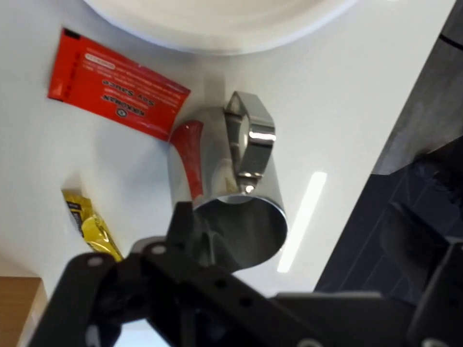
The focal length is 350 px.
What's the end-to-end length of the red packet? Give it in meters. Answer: 0.083
